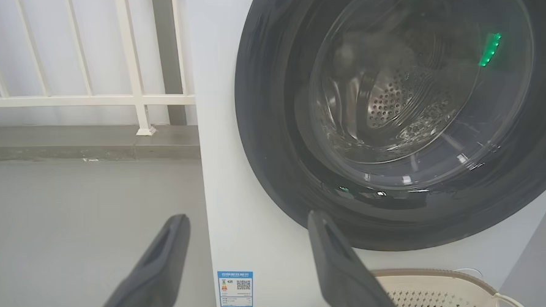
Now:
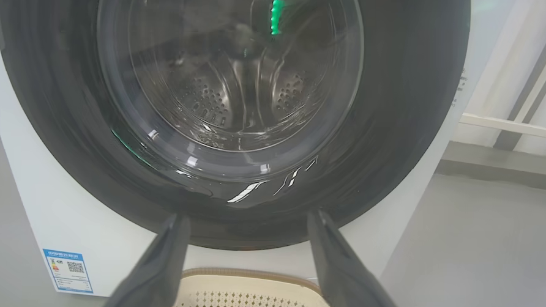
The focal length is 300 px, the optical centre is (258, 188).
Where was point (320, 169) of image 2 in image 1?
[488, 169]
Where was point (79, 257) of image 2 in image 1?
[250, 274]
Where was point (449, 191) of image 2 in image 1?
hidden
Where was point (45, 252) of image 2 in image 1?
[219, 274]
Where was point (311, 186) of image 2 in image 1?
[482, 185]
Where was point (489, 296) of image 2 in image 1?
out of view
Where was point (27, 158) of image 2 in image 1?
[223, 191]
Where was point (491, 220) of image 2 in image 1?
out of view
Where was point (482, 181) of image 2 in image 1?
hidden
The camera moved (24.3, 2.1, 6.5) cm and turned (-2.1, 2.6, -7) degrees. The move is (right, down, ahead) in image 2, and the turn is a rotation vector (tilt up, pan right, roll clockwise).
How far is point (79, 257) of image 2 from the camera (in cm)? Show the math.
Match in image 1: (250, 274)
Lens distortion: small
Without the rotation = (250, 274) rotated by (2.1, -2.6, 7) degrees = (227, 260)
Parallax in x = 227 - 79 = 148 px
Pixels from centre = 227 - 258 = -31 px
Depth = (focal length * move right - pixels from centre * move ahead) / parallax = (300 * 24.3 - (-31) * 6.5) / 148 = (7290 - (-201.5)) / 148 = 7491.5 / 148 = 50.6 cm
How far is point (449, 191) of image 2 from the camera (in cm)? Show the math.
Match in image 1: hidden, so can't triangulate
Estimated depth: about 117.3 cm
